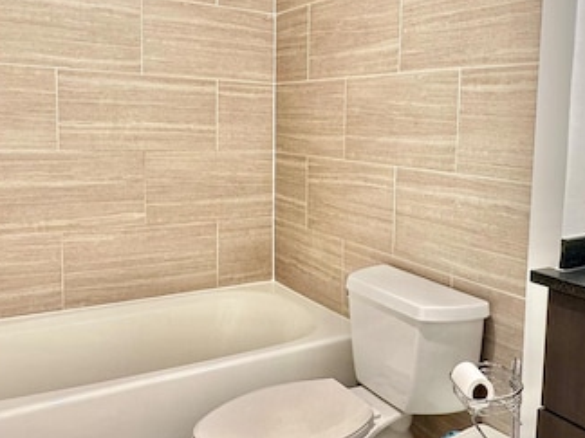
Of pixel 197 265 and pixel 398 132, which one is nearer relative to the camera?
pixel 398 132

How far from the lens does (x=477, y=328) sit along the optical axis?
1711 mm

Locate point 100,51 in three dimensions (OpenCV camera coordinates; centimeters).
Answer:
(-74, -67, 241)

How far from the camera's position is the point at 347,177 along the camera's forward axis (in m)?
2.32

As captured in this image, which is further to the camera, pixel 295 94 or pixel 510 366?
pixel 295 94

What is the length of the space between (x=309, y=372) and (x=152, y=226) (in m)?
0.96

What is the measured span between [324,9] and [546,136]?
1264mm

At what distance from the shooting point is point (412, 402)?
1.77 m

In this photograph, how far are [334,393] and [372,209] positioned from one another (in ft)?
2.31

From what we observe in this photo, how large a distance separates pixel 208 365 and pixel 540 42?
4.64 ft

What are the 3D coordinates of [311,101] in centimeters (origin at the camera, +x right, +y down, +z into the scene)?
(9, -51, 252)

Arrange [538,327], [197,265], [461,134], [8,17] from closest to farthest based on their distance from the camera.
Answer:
[538,327] < [461,134] < [8,17] < [197,265]

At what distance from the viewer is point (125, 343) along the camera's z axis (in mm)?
2512

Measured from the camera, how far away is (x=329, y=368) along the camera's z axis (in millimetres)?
2172

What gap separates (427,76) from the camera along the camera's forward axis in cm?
186

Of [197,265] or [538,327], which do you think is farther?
[197,265]

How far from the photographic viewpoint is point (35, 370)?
2.38m

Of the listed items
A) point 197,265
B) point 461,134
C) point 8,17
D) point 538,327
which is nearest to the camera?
point 538,327

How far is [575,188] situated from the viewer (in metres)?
1.39

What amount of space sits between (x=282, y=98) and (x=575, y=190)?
162cm

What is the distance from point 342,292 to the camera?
95.9 inches

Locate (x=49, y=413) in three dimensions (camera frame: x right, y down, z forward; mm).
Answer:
(-665, 542, 1811)

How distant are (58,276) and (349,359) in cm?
120
